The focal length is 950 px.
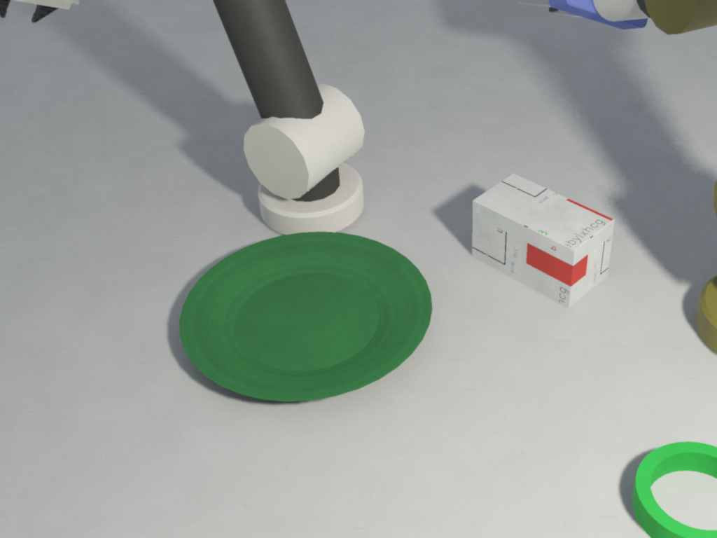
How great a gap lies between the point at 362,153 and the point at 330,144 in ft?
0.608

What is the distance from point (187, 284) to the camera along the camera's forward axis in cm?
103.5

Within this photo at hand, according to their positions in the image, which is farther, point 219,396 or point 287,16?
point 287,16

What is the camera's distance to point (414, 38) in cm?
146.2

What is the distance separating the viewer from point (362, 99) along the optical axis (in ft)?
4.345

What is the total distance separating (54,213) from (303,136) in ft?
1.156

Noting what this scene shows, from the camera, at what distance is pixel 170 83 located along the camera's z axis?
140.2cm

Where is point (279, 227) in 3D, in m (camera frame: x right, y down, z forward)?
(-0.090, -0.048, 1.084)

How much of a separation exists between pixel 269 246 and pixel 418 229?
6.73 inches

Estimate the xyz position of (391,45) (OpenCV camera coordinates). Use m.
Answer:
(0.051, -0.341, 1.449)

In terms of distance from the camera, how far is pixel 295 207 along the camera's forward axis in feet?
3.522

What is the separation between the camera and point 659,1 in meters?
0.942

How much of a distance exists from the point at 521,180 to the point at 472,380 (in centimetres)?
24.1

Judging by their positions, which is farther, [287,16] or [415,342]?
[287,16]

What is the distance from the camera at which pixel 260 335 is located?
95.8 centimetres

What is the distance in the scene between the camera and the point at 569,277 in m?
0.940

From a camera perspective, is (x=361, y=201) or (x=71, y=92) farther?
(x=71, y=92)
